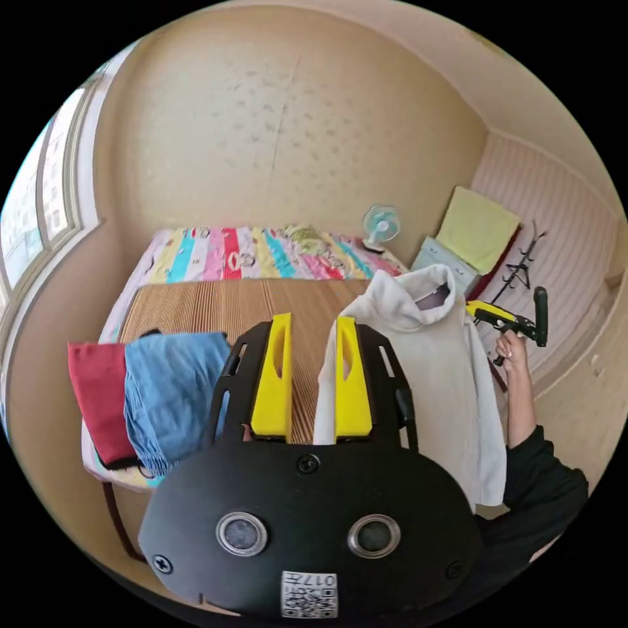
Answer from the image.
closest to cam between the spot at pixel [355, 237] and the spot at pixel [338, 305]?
the spot at pixel [338, 305]
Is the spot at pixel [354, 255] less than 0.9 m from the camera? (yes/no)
no
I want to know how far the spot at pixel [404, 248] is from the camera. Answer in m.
2.60 m
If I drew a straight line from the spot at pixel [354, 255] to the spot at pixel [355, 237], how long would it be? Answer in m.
0.59 m
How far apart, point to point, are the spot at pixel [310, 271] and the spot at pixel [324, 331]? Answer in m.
0.59 m
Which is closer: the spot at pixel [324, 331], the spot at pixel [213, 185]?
the spot at pixel [324, 331]
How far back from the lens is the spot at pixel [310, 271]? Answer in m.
1.35 m
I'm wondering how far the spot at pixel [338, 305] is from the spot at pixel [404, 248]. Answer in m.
2.20 m
